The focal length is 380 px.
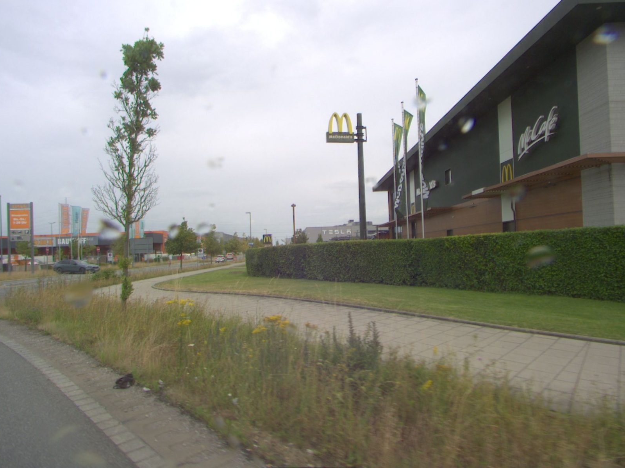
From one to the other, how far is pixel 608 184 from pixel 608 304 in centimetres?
718

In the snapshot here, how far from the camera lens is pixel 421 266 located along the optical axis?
1275cm

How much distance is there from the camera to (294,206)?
3786cm

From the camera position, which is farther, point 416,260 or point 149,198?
point 416,260

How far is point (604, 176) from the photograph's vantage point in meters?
14.0

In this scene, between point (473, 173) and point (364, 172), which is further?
point (364, 172)

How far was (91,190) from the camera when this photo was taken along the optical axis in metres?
7.72

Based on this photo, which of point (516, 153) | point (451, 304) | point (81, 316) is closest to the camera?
point (81, 316)

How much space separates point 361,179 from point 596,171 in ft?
136

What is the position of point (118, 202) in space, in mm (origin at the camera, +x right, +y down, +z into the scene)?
(-3931, -619, 7718)

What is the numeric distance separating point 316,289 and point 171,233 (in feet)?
95.1

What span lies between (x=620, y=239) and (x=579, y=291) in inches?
56.9

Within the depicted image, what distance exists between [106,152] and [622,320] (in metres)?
10.4

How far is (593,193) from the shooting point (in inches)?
573

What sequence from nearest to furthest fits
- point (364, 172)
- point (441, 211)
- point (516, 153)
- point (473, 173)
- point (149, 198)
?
point (149, 198)
point (516, 153)
point (473, 173)
point (441, 211)
point (364, 172)

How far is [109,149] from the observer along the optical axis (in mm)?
7994

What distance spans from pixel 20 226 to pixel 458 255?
43.5 metres

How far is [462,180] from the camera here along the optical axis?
26.7 meters

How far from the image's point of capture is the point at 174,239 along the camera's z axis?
123 feet

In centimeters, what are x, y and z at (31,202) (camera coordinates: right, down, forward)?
(-2867, -307, 3890)

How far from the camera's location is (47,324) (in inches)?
304

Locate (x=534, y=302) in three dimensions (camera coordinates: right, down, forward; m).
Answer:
(5.27, 1.57, 9.15)

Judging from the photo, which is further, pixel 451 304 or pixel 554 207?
pixel 554 207
